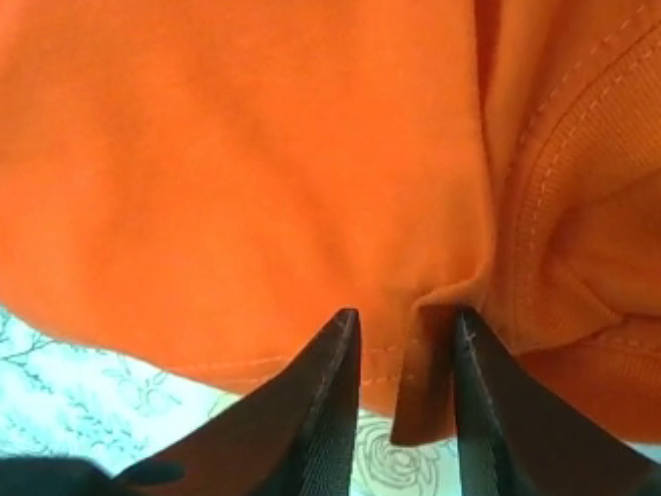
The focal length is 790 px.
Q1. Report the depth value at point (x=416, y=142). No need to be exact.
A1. Approximately 14 centimeters

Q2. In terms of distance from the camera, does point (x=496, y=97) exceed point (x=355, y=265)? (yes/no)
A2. No

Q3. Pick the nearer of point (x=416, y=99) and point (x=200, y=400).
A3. Point (x=416, y=99)

